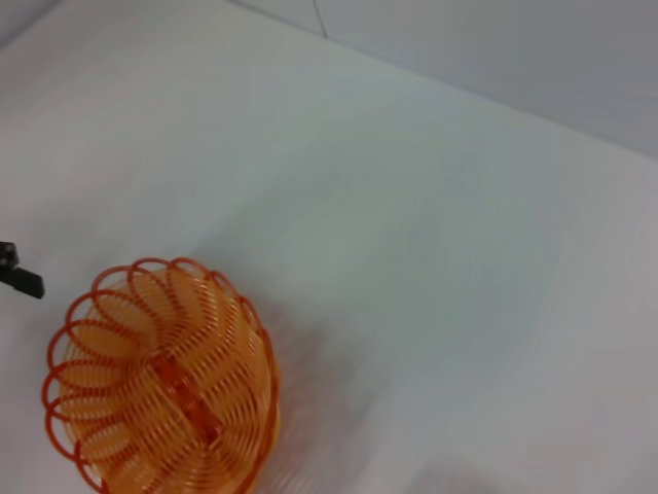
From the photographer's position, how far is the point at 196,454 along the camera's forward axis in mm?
368

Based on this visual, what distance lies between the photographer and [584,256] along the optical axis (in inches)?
15.00

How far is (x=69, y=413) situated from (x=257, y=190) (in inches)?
8.32

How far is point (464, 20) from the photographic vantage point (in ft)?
1.382

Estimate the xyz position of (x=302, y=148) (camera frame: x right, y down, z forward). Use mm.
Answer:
(-27, -82, 509)

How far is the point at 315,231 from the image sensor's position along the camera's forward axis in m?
0.457

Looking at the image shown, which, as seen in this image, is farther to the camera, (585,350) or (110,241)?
(110,241)

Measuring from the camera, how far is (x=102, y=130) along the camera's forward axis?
0.606 metres

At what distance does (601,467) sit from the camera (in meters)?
0.313

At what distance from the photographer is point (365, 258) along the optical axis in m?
0.429

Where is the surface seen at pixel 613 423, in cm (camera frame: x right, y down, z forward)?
(14.3, 9.0, 32.3)

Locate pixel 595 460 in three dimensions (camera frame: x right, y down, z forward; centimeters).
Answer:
(13.1, 10.6, 31.5)

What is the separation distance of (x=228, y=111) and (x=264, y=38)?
0.097 meters

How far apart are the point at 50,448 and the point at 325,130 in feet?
1.013

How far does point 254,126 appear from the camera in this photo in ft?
1.782

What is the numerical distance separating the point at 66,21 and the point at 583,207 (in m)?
0.647

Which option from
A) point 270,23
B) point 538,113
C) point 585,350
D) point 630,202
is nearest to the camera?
point 585,350

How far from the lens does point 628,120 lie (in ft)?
1.293

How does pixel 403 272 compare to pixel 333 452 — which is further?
pixel 403 272

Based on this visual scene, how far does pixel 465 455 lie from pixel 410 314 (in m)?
0.093

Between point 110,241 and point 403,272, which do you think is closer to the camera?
point 403,272

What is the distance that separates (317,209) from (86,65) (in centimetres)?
37.5

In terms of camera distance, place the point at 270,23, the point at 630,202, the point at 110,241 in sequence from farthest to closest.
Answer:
the point at 270,23 → the point at 110,241 → the point at 630,202
